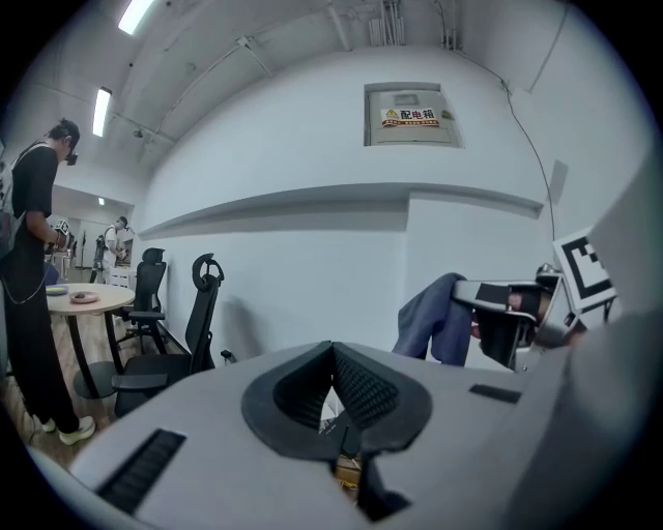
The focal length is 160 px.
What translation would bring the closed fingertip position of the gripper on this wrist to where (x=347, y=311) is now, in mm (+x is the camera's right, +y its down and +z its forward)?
(69, 169, 618)

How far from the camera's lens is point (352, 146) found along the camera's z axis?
0.587 metres

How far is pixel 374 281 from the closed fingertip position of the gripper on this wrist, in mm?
613

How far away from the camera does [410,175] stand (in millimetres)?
508

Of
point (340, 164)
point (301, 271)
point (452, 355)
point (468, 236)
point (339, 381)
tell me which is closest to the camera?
point (339, 381)

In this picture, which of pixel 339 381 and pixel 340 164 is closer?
pixel 339 381

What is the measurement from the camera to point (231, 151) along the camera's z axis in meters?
0.876

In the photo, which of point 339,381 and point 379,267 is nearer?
point 339,381

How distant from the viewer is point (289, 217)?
0.848 m

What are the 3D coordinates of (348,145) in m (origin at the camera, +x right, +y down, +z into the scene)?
(0.076, -0.532, 0.594)

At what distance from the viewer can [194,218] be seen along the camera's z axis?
1.152 m

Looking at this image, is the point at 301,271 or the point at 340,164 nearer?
the point at 340,164

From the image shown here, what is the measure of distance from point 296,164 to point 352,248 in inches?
19.52

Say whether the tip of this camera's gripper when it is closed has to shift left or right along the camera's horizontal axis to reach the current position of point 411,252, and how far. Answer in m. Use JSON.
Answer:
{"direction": "right", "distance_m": 0.294}

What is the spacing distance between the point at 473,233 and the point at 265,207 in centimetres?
107.3

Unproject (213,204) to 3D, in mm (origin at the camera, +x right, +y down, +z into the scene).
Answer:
(-791, -407, 869)

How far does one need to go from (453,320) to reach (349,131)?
82.0cm

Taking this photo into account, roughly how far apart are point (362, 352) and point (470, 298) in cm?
14.1

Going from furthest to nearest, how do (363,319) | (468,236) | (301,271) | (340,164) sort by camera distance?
1. (301,271)
2. (363,319)
3. (340,164)
4. (468,236)

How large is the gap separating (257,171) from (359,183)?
1.951 feet

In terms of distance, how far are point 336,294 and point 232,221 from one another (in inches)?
35.88

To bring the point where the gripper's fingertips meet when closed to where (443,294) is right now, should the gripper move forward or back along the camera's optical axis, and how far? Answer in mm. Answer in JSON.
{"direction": "forward", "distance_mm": 52}

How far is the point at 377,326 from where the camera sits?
0.681m

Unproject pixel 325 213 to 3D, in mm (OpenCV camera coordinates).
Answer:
(-30, -263, 781)

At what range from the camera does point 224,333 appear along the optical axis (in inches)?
39.50

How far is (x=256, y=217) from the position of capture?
36.59 inches

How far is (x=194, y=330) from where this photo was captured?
56.2 cm
